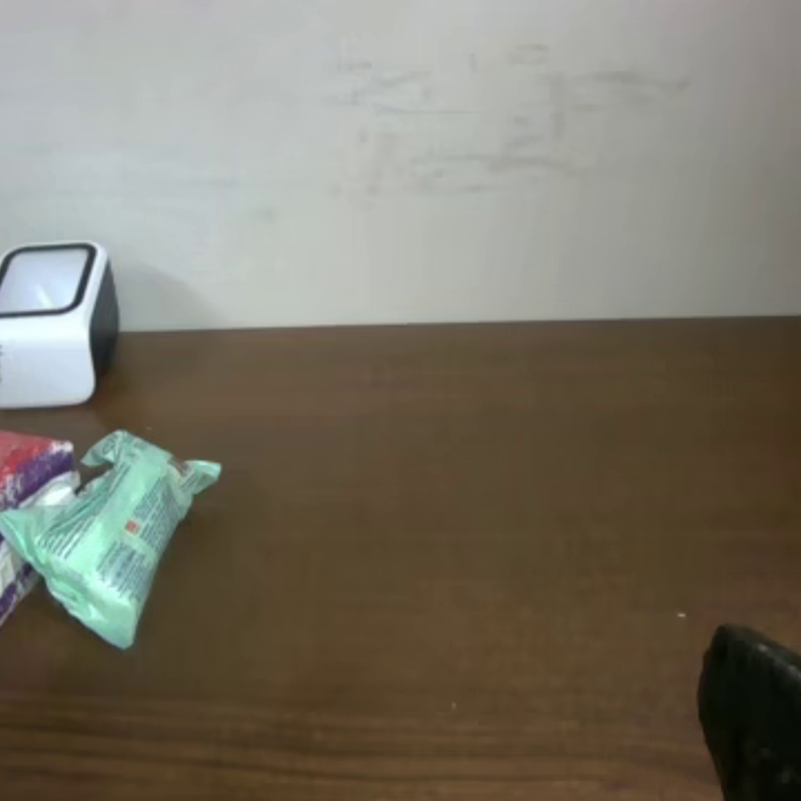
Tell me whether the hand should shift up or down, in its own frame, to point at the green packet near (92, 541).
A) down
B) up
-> A
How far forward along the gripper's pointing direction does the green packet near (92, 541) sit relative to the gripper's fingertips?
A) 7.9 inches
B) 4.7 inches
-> A
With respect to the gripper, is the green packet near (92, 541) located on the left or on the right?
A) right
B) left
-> B
